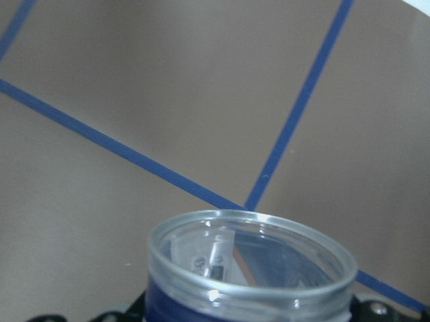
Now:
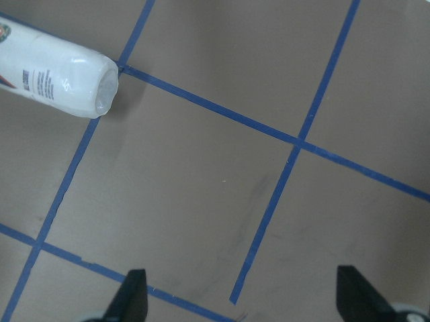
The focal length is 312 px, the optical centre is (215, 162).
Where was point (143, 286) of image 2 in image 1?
on the gripper
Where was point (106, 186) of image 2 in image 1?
out of view
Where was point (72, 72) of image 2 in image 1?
out of view
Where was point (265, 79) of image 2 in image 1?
[205, 117]
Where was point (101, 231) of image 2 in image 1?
out of view
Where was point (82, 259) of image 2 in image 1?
out of view
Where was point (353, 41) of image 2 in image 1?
[335, 78]
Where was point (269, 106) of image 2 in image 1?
[206, 157]
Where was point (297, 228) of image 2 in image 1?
out of view
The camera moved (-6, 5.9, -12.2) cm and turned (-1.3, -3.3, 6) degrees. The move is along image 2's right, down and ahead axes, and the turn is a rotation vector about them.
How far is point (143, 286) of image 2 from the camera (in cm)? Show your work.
Same point in image 1: it moves with the camera, so can't triangulate
Estimated depth ~ 13.9 cm
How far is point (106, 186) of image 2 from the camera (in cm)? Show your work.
Same point in image 1: out of view, so can't triangulate
Estimated depth ~ 38.0 cm
